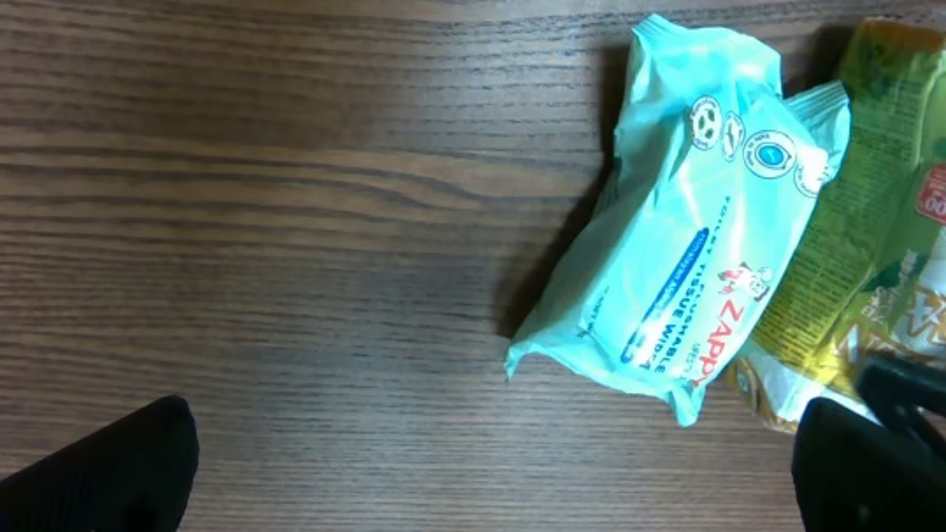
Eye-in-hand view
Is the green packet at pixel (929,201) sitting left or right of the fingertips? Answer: Right, judging by the image.
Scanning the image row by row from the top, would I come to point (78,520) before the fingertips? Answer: No.
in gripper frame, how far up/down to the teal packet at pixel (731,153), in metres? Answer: Shift 0.021m up.
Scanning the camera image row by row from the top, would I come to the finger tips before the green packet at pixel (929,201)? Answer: No.
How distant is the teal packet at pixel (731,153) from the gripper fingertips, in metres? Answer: Roughly 0.110m.
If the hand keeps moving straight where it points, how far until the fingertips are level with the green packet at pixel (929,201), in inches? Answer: The green packet at pixel (929,201): 2.8in.
